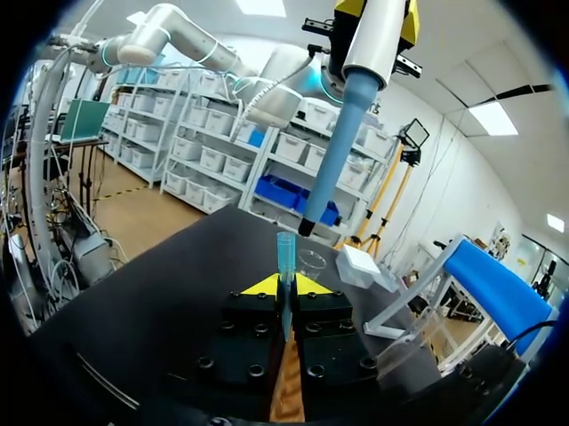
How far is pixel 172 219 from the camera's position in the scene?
1.681 m

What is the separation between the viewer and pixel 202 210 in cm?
213.8

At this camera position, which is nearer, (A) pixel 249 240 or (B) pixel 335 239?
(A) pixel 249 240

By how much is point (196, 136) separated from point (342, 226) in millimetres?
2313

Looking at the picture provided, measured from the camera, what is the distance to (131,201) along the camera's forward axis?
156.7 centimetres

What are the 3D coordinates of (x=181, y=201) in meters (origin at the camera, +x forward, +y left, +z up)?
(2.141, 1.370, 0.087)

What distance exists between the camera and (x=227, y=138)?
182.7cm

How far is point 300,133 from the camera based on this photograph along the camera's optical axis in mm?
2102

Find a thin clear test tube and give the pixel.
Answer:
[284, 253]

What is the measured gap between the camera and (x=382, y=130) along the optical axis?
2038 millimetres

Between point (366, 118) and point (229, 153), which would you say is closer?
point (366, 118)

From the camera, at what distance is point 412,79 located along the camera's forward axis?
1.558m

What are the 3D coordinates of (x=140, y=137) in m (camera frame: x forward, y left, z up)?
(1.956, 2.165, 1.034)

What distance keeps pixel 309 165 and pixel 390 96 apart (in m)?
1.595

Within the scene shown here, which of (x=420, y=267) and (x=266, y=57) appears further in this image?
(x=420, y=267)

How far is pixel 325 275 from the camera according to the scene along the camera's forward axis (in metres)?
0.489

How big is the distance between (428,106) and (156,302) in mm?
3180

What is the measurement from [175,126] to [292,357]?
2.850 m
